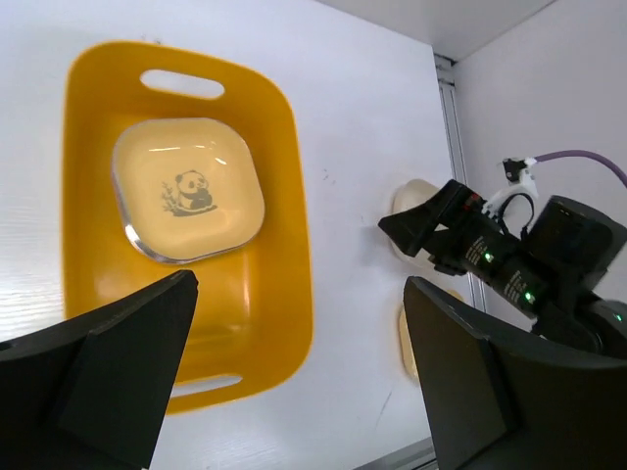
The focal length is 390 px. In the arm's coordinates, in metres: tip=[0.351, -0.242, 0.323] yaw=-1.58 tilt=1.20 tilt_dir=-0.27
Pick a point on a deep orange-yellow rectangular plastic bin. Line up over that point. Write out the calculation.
Deep orange-yellow rectangular plastic bin: pixel (251, 332)
Where the gripper would land: (146, 311)
Gap right in the image ≈ 0.117 m
Gap up in the image ≈ -0.021 m
Image right, in the arm's axes = (cos(yaw), sin(yaw)) = (cos(-1.58), sin(-1.58)) = (-0.009, -1.000)
Image up, in the arm's axes = (-sin(yaw), cos(yaw)) = (1.000, -0.009)
Move = gap right * image right + gap up * image up = 0.117 * (-0.009, -1.000) + (-0.021) * (1.000, -0.009) = (-0.022, -0.117) m
New position = tip + move = (0.351, -0.242) + (-0.022, -0.117) = (0.329, -0.359) m
Distance to move = sqrt((-0.022)^2 + (-0.117)^2) = 0.119 m
Lined up before moving (within 0.02 m)? 0.119 >= 0.02, so no
